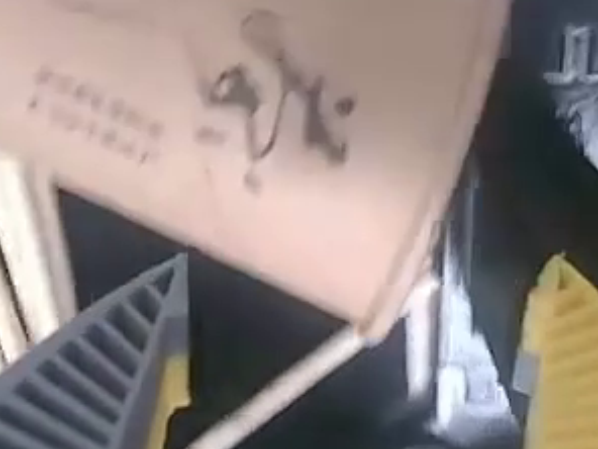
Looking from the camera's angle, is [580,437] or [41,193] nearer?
[580,437]

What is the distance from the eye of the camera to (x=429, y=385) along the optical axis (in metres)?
0.236

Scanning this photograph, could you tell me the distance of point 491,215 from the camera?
0.689ft

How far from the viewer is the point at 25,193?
0.223m

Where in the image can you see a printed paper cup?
(215, 87)

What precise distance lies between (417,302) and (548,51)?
6.8 centimetres

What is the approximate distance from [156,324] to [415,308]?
12.3 cm

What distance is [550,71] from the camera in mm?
206

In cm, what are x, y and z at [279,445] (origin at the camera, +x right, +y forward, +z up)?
(-0.5, 24.4, -5.7)

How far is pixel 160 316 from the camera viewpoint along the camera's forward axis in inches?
4.57

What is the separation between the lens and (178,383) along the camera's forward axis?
0.120 meters

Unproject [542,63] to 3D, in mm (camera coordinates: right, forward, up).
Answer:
(55, 206, 36)

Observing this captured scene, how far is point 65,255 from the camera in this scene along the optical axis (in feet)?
0.751

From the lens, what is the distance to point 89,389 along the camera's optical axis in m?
0.102

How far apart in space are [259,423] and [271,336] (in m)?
0.025
